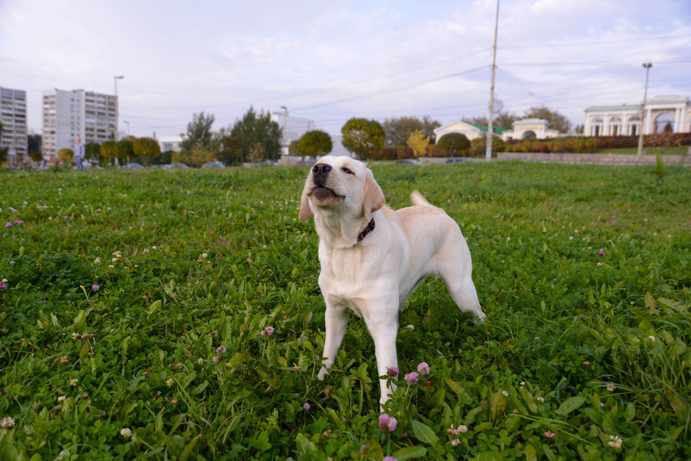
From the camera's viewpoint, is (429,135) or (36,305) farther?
(429,135)

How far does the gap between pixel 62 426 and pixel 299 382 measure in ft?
4.05

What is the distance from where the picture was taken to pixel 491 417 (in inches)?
84.4

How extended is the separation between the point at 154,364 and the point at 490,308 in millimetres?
2717

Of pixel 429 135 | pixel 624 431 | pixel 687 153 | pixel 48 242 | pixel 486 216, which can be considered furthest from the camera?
pixel 429 135

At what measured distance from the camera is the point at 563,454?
1.92 m

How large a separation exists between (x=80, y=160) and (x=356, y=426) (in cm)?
2019

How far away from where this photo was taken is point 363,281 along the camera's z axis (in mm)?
2555

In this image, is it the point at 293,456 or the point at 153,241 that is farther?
the point at 153,241

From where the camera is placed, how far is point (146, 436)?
2.02 meters

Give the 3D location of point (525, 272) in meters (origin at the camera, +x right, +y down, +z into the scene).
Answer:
(2.04, 0.47, 4.57)

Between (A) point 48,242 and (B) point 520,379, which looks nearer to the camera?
(B) point 520,379

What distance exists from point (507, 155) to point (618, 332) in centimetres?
3728

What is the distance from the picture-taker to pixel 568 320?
3414 millimetres

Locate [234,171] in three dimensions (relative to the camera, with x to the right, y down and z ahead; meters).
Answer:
(-3.08, -1.62, 11.22)

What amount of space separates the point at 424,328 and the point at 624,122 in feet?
258

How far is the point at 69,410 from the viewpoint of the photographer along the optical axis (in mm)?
2100

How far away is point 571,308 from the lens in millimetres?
3684

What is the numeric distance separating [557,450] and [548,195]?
888cm

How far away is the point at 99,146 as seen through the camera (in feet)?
206

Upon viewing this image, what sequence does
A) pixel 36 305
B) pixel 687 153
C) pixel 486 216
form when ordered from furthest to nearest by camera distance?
pixel 687 153, pixel 486 216, pixel 36 305

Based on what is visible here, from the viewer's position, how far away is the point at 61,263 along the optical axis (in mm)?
3762

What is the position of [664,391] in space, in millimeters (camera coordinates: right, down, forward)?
(1699, 858, 2158)
